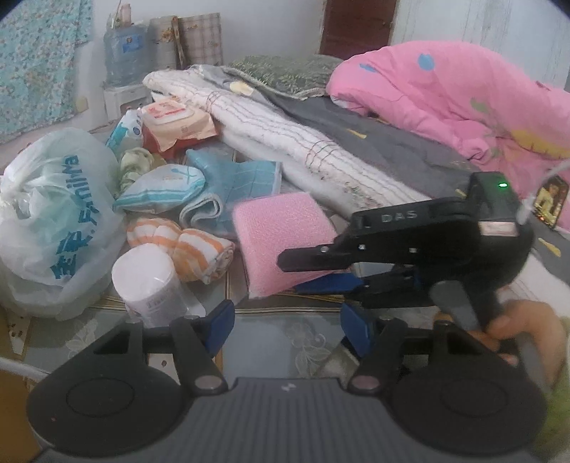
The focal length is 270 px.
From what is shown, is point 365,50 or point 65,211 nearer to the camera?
point 65,211

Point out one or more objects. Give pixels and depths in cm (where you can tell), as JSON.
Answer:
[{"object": "white checked blanket", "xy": [285, 150], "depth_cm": 34.3}, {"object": "full plastic bag", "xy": [53, 221]}, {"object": "folded blue towel", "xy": [235, 185], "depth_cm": 31.8}, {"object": "pink sponge", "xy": [281, 242]}, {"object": "pink quilt", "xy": [445, 93], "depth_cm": 47.9}, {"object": "white paper roll", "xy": [150, 285], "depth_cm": 15.6}]

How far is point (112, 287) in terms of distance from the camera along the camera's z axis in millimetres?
210

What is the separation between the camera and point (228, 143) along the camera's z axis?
0.41m

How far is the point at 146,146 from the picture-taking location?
1.144 ft

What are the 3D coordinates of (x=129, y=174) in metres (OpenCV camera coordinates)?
(-0.161, -0.068, 0.229)

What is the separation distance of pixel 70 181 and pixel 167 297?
0.480 feet

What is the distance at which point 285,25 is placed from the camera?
1.75 metres

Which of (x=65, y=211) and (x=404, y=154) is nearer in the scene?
(x=65, y=211)

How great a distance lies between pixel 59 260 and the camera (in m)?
0.16

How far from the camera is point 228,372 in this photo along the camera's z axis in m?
0.18

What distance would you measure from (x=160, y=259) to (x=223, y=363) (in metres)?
0.09

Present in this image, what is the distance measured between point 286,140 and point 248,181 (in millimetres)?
78

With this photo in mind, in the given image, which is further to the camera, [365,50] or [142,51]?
[365,50]

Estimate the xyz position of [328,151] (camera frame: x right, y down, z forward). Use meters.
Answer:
(0.051, -0.115, 0.323)

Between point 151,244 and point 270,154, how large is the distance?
236mm

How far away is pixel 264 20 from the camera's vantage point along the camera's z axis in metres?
1.58

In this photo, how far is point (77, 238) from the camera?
16.9cm
